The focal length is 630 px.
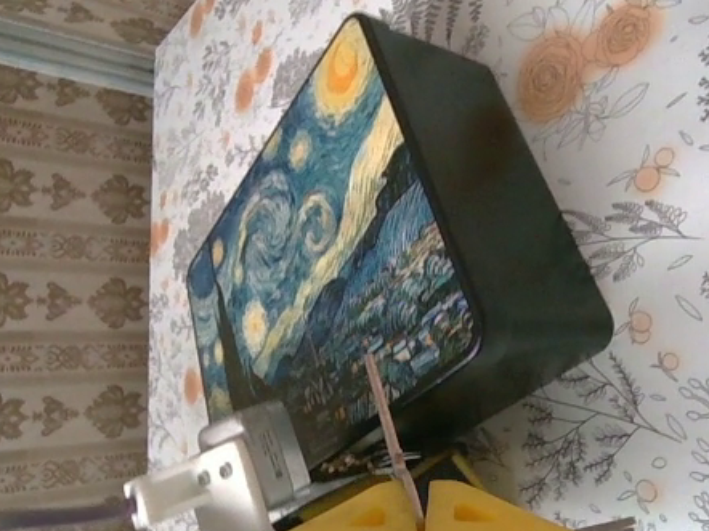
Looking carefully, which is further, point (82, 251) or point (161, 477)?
point (82, 251)

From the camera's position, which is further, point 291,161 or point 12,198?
point 12,198

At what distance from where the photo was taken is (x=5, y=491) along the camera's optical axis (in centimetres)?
76.1

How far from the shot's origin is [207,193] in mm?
664

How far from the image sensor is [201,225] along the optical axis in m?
0.676

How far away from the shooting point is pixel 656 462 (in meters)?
0.243

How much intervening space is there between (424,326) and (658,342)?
0.099 metres

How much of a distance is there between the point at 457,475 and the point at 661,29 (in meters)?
0.212

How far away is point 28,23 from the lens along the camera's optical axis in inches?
31.98

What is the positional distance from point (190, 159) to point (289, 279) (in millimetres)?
434

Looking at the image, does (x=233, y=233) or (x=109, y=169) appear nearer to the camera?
(x=233, y=233)

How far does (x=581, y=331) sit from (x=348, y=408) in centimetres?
10.5

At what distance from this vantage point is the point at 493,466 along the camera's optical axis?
316 mm

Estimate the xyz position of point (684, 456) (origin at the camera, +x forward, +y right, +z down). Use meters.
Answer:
(0.233, 0.129, 0.075)

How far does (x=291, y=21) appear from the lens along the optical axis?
533mm

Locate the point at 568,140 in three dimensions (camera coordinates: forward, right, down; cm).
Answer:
(28.9, 10.1, -5.9)

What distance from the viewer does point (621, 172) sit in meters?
0.265

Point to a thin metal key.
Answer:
(387,419)

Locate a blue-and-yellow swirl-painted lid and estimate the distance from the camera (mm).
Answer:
(374, 238), 267 mm
